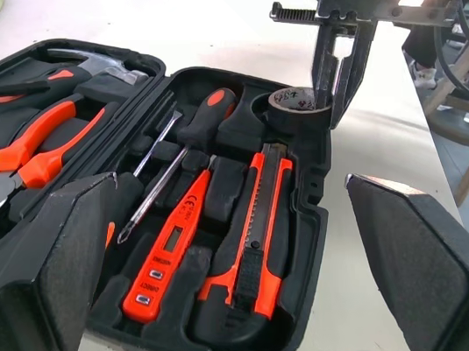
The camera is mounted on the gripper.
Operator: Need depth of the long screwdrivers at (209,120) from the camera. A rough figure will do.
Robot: About 26cm
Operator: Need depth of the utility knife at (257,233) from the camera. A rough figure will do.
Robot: About 19cm
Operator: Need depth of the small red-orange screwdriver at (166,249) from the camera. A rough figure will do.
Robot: About 18cm
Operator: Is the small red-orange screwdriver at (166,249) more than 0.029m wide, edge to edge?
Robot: No
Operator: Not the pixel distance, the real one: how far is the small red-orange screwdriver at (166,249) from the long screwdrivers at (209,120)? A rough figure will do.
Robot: About 12cm
